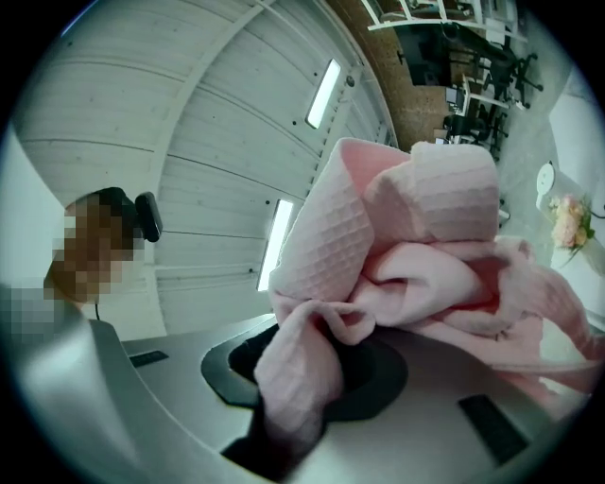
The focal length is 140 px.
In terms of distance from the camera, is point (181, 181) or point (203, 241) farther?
point (203, 241)

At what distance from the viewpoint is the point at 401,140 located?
13.675 ft

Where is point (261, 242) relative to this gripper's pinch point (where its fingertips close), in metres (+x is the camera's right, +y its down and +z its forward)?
(-0.757, -0.106, 2.268)

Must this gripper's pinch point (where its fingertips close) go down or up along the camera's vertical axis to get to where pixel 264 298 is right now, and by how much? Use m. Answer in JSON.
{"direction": "down", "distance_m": 1.108}

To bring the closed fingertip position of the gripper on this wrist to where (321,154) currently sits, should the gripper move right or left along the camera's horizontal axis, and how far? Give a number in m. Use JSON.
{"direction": "right", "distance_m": 0.312}

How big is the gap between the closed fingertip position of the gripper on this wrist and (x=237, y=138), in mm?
2097

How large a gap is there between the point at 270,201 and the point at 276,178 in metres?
0.38

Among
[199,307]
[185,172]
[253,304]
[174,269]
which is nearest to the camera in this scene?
[185,172]

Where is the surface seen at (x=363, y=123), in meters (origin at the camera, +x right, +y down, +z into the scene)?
(1.549, -3.316, 3.033)

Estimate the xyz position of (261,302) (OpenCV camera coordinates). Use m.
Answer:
(-0.992, 1.271, 2.968)

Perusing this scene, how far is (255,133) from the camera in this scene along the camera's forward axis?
1.56 metres

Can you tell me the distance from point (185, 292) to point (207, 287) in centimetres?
33.7

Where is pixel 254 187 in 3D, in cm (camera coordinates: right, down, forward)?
(-73.4, -82.8, 189.6)

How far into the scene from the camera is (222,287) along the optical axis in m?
2.13

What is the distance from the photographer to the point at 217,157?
1.39 meters

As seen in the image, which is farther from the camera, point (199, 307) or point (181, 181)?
point (199, 307)

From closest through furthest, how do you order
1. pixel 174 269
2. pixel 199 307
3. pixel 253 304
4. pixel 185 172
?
pixel 185 172 < pixel 174 269 < pixel 199 307 < pixel 253 304

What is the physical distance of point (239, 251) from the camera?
2.14m

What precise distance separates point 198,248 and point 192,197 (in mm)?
669

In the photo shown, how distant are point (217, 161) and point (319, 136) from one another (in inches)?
74.66

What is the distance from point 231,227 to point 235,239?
214 millimetres

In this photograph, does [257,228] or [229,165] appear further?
[257,228]

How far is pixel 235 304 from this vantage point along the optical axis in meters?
2.46

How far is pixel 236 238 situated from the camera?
2.01 metres

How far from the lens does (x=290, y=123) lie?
1802mm

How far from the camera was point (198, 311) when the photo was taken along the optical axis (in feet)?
6.30

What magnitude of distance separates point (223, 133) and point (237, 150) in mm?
272
